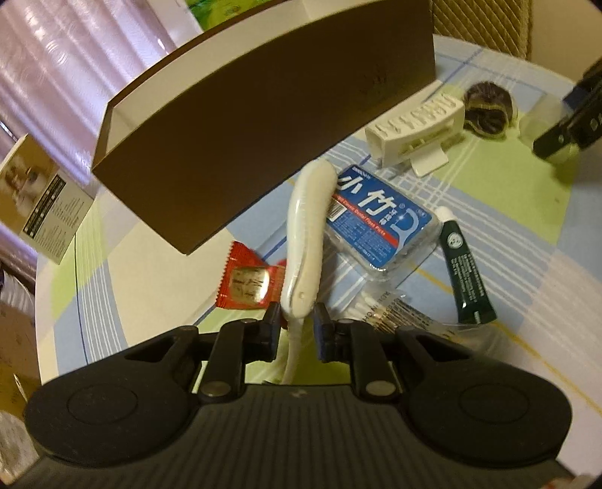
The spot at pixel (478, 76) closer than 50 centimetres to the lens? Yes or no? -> yes
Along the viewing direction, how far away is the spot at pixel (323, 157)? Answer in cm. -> 25.2 centimetres
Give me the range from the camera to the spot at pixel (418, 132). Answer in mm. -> 180 millimetres
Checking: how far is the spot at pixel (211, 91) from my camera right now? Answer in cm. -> 16.2 centimetres
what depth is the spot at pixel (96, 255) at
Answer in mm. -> 304 millimetres
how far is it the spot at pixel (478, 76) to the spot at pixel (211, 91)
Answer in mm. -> 315 millimetres
